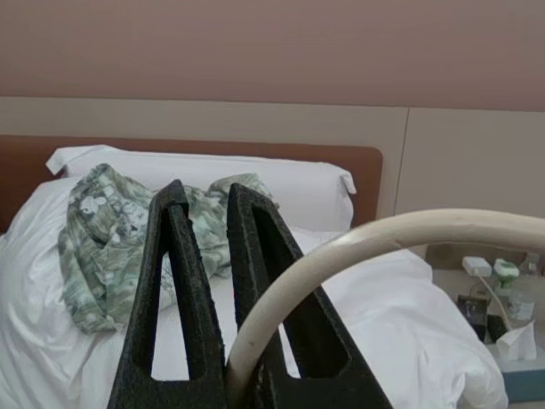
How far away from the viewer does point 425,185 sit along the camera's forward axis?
1.673 m

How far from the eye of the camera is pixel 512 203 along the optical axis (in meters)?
1.697

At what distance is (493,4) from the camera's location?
5.157 feet

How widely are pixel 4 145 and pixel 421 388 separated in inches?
47.03

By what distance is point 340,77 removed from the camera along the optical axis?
1.595 meters

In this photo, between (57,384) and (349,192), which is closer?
(57,384)

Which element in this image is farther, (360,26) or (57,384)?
(360,26)

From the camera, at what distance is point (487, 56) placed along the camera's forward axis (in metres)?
1.604

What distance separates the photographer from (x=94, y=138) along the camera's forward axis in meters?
1.564

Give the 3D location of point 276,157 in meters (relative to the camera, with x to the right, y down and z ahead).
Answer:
(0.003, -0.127, 1.598)

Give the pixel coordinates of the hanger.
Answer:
(398, 232)

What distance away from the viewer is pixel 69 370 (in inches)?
33.65

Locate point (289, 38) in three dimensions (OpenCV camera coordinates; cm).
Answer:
(3.7, -43.8, 156.1)

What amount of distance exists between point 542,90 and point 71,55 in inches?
49.48

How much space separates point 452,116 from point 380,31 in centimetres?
29.7

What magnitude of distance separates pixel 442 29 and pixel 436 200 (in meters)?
0.451

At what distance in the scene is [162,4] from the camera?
1.517m
